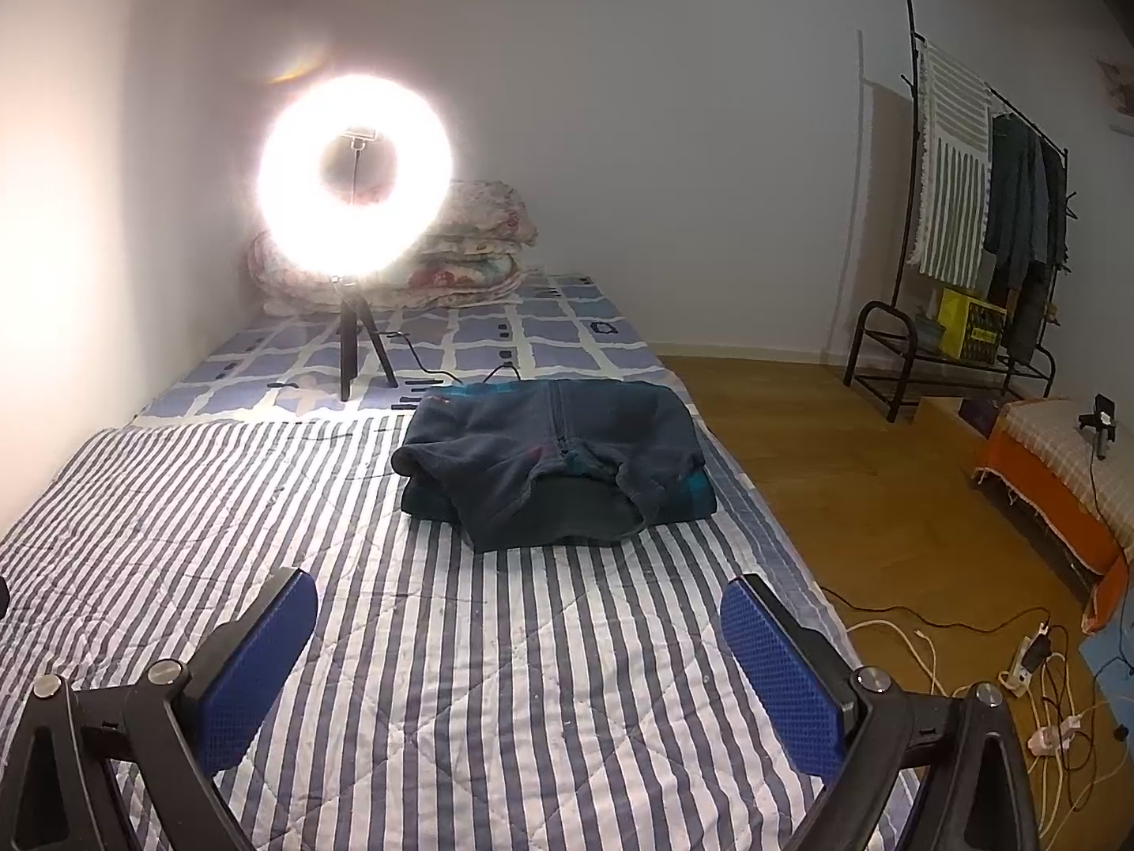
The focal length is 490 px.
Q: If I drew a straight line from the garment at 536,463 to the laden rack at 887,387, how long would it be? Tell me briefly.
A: Around 171 centimetres, point to point.
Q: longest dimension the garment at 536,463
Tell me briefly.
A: Roughly 31 centimetres at its longest.
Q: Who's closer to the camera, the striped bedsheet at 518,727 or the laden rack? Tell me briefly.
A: The striped bedsheet.
